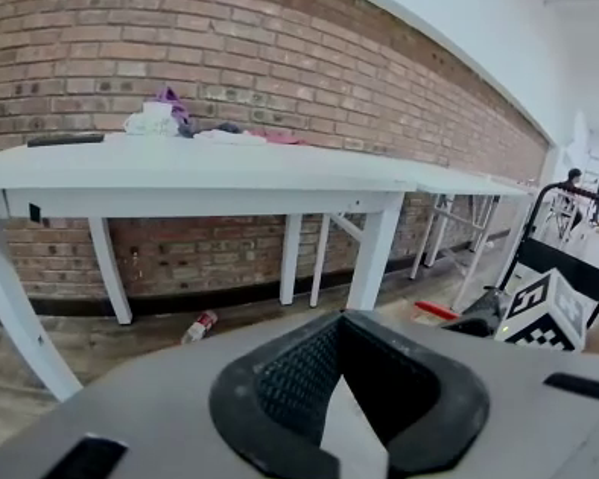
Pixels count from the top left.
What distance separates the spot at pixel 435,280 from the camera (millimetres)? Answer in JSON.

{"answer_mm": 1380}

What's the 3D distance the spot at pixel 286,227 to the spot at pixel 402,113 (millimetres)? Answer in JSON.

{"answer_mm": 804}

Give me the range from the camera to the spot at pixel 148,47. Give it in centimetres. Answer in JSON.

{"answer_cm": 52.7}

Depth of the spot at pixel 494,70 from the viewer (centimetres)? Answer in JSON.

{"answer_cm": 88.1}

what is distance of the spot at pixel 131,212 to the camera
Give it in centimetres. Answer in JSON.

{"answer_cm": 27.1}

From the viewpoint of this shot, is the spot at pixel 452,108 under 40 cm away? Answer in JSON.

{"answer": false}

